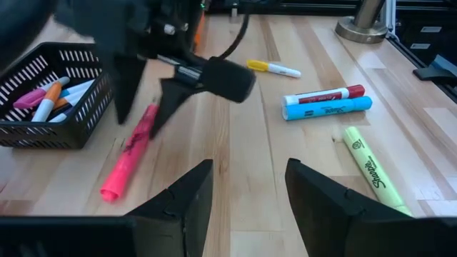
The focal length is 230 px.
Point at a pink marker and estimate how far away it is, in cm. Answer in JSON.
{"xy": [130, 152], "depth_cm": 23.2}
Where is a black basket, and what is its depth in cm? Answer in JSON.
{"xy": [53, 133], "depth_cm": 22.0}
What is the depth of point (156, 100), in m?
0.310
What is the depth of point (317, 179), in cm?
8.3
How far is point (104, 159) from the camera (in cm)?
24.1
